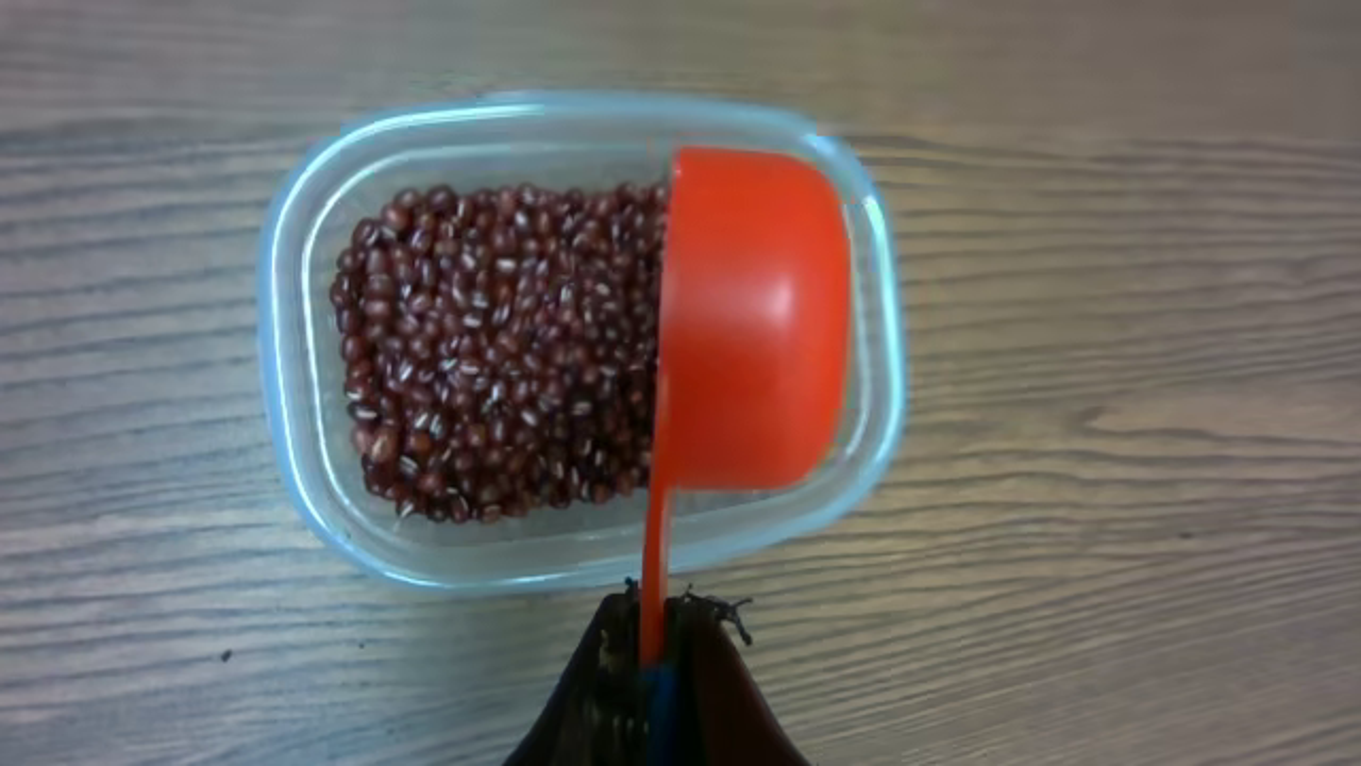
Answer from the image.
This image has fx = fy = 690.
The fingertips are 0.147m off the table.
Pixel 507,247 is 0.050m above the table.
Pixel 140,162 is 0.000m above the table.
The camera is 0.239m above the table.
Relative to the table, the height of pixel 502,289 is 0.050m.
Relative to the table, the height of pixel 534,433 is 0.047m.
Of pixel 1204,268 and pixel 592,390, pixel 1204,268 is lower.
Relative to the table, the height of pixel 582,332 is 0.049m.
